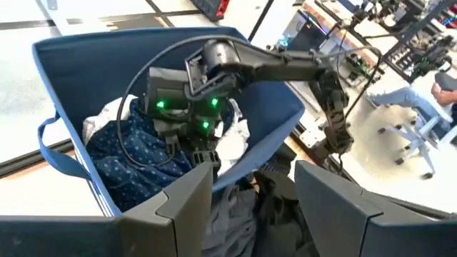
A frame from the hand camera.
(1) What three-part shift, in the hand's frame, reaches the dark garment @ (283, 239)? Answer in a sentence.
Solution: To land the fingertips on the dark garment @ (283, 239), translate the gripper 8.7 cm to the right, 27.9 cm down and 23.4 cm forward.
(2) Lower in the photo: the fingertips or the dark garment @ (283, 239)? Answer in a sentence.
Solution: The dark garment @ (283, 239) is lower in the photo.
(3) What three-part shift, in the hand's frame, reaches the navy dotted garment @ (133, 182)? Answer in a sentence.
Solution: To land the fingertips on the navy dotted garment @ (133, 182), translate the gripper 14.9 cm to the left, 12.8 cm down and 18.9 cm forward.
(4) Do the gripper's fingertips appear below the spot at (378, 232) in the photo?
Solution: No.
